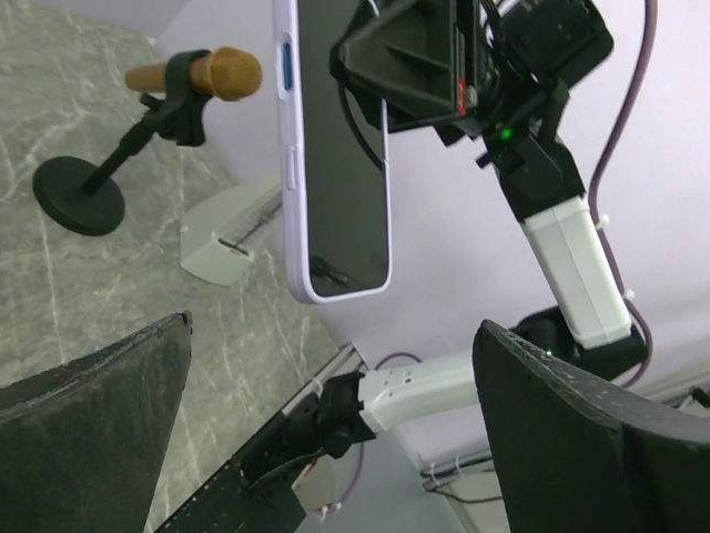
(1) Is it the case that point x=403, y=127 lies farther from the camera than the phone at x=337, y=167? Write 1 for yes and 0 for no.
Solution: 1
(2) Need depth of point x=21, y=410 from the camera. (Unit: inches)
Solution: 3.0
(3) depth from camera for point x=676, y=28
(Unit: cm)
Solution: 67.5
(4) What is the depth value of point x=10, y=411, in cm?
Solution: 7.4
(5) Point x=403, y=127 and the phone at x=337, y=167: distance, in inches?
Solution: 3.7
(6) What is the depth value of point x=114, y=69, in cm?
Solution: 77.6
